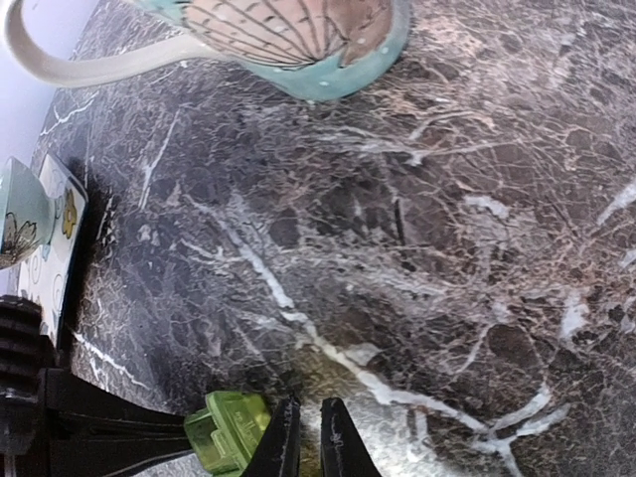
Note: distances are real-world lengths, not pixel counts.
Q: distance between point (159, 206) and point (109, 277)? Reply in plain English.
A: Best guess: 8 cm.
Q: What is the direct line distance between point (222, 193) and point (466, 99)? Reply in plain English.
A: About 12 cm.
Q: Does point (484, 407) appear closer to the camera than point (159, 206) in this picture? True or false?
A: True.
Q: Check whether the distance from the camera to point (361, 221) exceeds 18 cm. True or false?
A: False.
